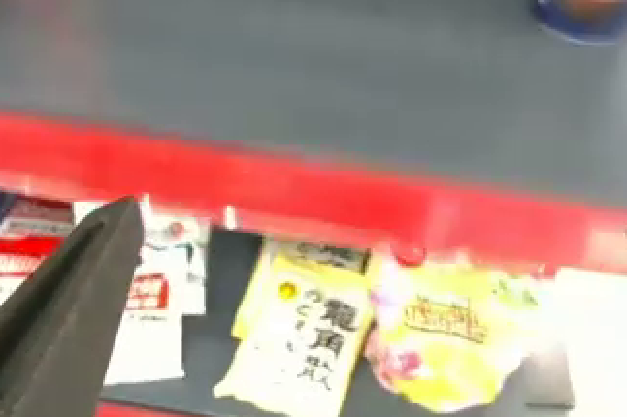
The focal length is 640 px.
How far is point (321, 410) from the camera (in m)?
0.675
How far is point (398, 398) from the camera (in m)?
0.703
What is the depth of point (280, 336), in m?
0.710
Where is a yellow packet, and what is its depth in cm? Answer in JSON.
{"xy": [290, 373], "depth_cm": 68.9}
